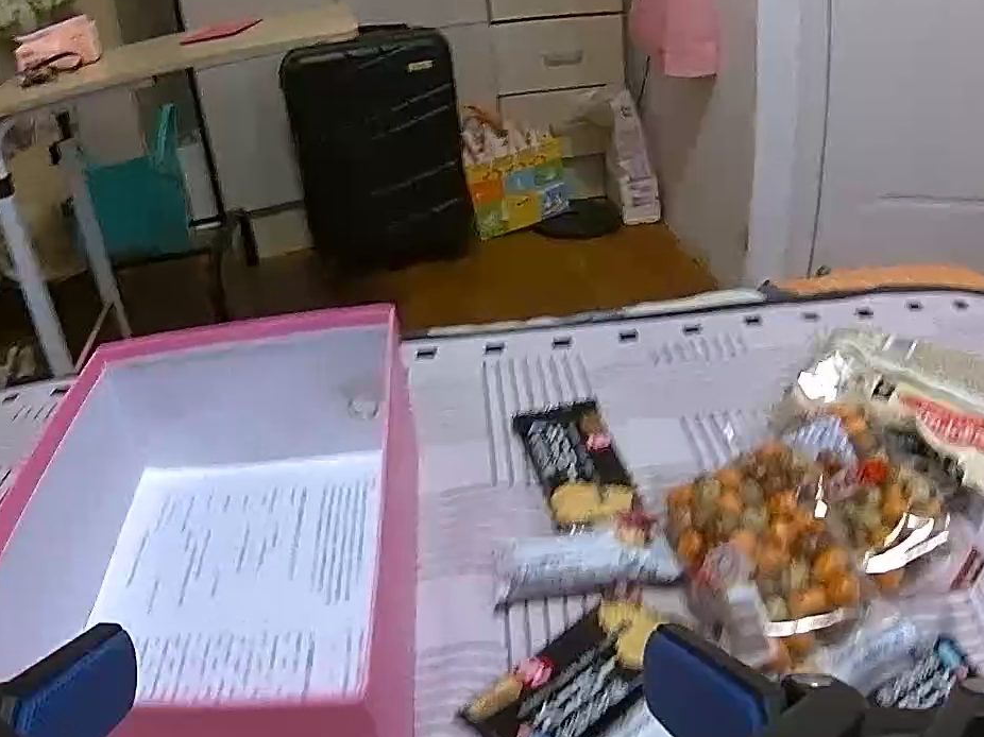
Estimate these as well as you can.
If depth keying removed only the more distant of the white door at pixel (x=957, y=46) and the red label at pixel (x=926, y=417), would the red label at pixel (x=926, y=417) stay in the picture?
yes

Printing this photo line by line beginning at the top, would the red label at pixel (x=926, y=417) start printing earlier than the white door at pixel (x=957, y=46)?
no

